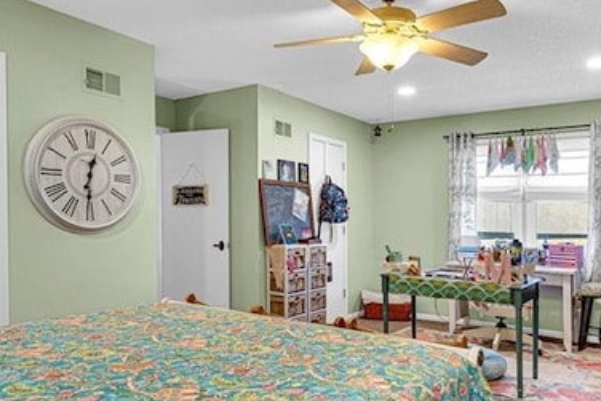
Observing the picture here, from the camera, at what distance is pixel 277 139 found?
16.5 feet

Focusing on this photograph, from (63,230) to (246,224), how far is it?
1850 millimetres

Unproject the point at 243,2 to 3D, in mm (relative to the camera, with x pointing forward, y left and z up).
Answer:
(3066, 324, 1145)

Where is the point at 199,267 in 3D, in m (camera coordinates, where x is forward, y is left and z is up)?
(5.00, 1.00, -0.68)

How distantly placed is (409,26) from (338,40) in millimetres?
381

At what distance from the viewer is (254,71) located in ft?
14.4

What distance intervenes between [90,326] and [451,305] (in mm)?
3972

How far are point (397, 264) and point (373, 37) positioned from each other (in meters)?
2.02

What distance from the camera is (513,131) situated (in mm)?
5593

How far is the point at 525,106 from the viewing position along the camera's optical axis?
18.0ft

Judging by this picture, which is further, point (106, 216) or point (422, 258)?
point (422, 258)

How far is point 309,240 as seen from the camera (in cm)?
528

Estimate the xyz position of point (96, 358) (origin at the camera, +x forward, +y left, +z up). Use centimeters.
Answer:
(151, 61, -48)

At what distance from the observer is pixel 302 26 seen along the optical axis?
11.1 feet

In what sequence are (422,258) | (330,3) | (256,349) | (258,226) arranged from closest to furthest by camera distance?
(256,349) < (330,3) < (258,226) < (422,258)

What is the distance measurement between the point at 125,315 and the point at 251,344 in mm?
794

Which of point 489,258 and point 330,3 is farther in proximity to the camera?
point 489,258

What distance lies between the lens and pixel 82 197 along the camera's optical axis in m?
3.35

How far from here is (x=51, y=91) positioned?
3254 mm

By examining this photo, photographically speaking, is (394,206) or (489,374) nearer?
(489,374)

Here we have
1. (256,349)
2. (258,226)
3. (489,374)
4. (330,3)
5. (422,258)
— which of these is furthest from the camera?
(422,258)

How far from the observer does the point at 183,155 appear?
5.14 m

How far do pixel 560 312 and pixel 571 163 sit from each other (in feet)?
5.24
